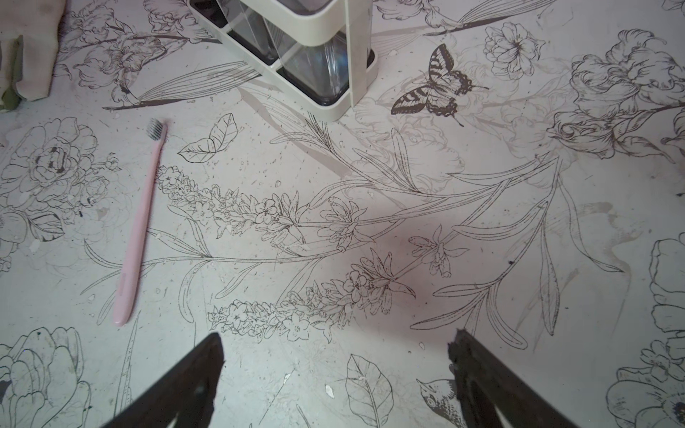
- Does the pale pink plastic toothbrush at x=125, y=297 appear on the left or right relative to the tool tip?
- Left
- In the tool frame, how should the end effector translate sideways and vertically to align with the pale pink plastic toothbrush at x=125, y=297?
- Left by 182 mm / down by 66 mm
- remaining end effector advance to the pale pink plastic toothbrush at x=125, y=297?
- 88 mm
